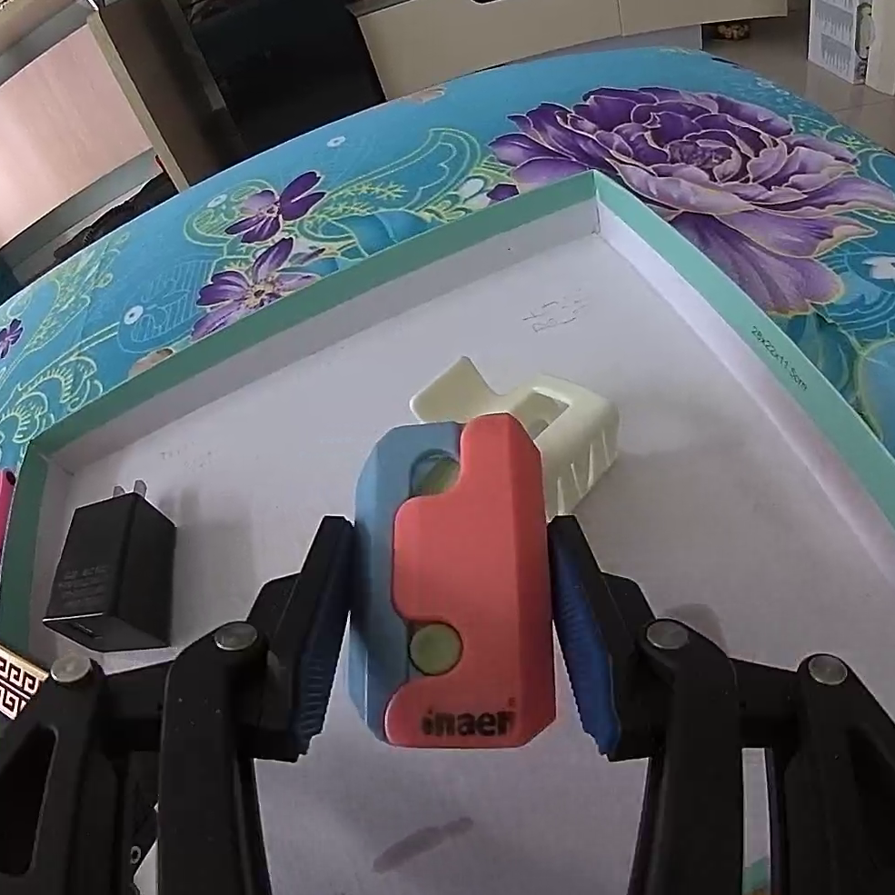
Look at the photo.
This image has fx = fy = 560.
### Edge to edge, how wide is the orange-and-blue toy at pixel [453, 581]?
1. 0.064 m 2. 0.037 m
2

